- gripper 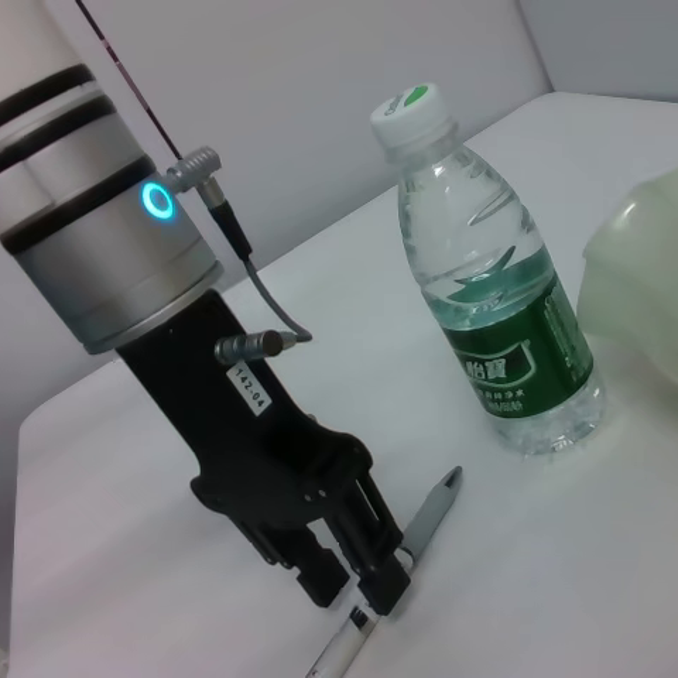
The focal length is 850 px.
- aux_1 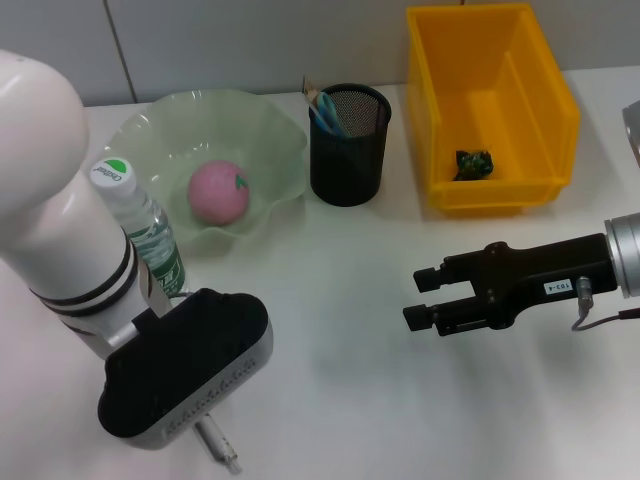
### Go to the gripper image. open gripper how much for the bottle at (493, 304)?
about 5.8 centimetres

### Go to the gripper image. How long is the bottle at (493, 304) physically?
about 18.0 centimetres

